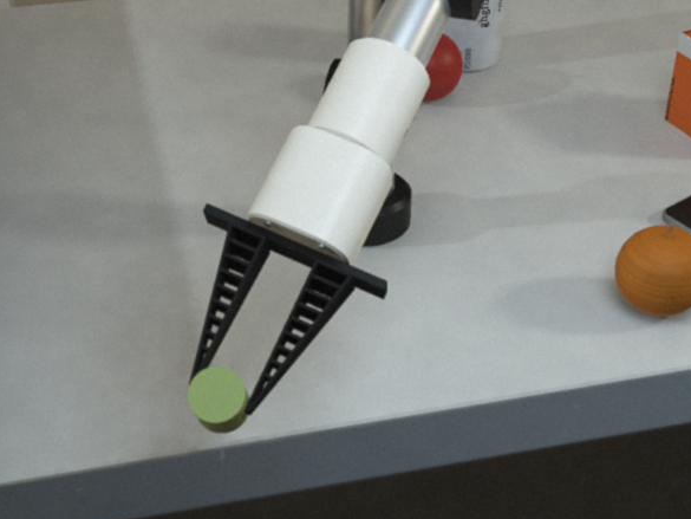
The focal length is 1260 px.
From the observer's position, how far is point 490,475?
36.1cm

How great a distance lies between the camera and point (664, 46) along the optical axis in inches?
50.10

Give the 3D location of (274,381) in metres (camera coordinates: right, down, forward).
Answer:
(-0.040, 0.069, 0.721)

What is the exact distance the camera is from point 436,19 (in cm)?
78.3

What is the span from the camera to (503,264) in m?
0.979

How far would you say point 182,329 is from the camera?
91.4 cm

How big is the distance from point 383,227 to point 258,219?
26.1 cm

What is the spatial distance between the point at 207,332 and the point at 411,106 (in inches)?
7.28

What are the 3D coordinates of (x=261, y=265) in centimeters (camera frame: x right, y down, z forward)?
(-5.0, 0.4, 75.6)

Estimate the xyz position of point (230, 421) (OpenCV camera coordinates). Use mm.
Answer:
(-64, 91, 708)

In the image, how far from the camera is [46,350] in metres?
0.894

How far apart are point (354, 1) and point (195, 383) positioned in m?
0.335

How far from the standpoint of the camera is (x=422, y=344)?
90.2cm

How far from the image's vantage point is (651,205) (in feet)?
3.431

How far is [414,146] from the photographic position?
3.667 ft
